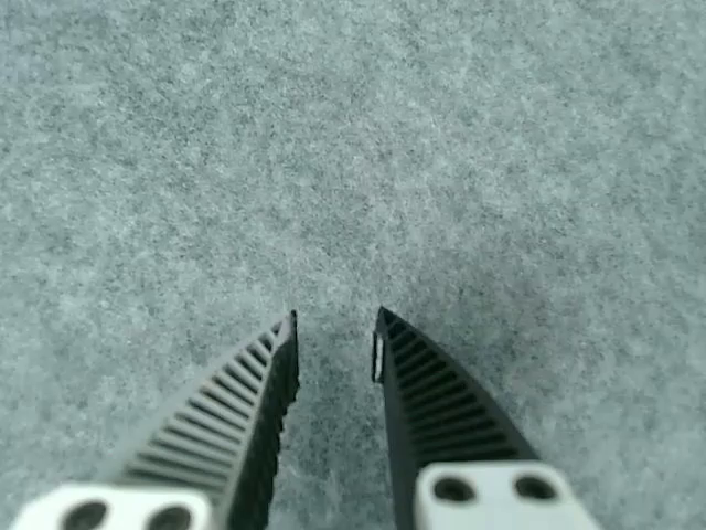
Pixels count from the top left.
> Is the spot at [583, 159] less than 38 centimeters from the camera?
yes
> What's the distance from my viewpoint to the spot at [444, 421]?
9.0 centimeters
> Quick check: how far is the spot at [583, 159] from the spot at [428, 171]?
5.3 centimeters
